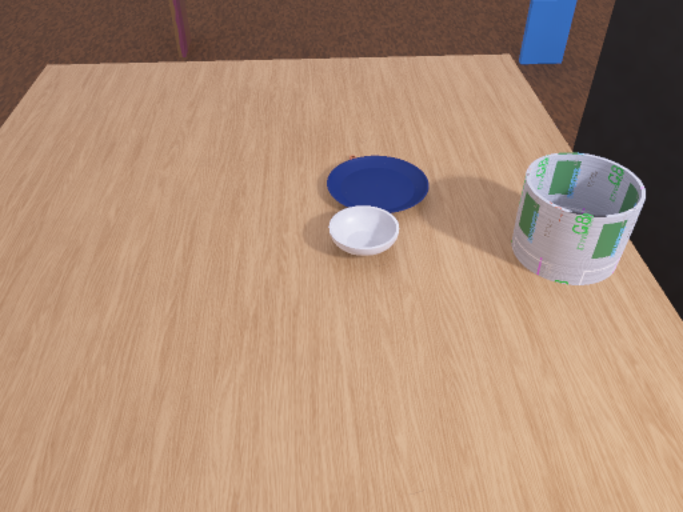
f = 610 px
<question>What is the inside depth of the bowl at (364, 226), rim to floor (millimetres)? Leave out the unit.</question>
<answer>24</answer>
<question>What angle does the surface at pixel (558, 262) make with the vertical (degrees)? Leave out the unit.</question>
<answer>2</answer>
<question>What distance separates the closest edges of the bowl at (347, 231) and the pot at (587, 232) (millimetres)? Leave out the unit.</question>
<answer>145</answer>
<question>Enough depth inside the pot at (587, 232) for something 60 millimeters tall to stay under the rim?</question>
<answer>yes</answer>
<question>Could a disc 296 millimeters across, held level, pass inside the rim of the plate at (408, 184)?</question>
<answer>no</answer>
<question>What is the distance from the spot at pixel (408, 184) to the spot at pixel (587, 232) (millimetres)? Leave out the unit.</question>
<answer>282</answer>
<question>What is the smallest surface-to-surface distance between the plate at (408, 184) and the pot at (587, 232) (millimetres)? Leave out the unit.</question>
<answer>129</answer>
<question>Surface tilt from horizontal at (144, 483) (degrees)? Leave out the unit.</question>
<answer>0</answer>
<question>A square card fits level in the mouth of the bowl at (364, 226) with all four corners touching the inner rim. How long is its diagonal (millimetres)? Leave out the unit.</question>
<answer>81</answer>
